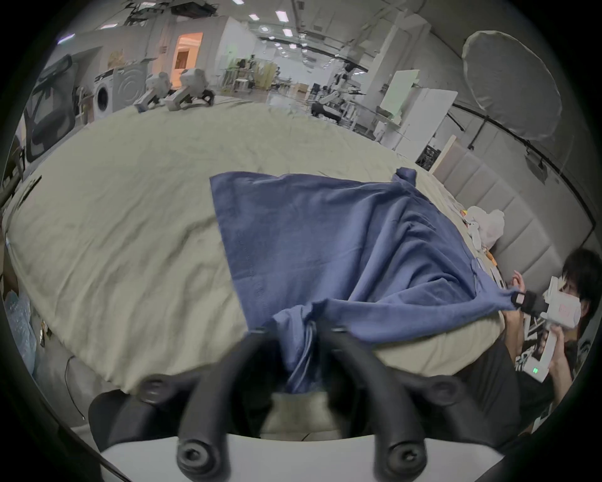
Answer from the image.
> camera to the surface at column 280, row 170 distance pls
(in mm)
Approximately 286mm
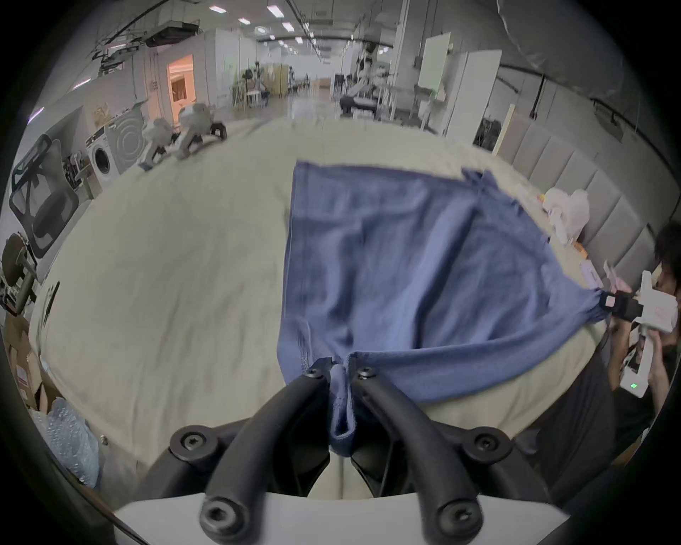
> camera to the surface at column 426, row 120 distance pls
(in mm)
Approximately 3211mm
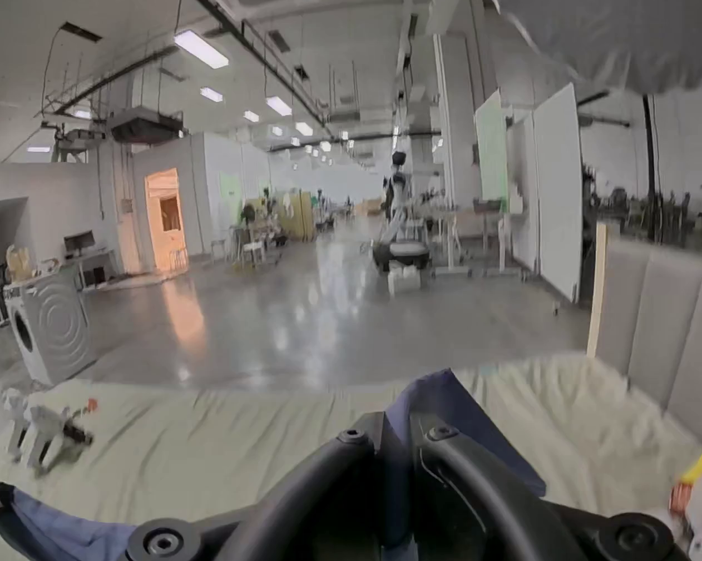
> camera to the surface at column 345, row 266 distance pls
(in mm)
Approximately 4770mm
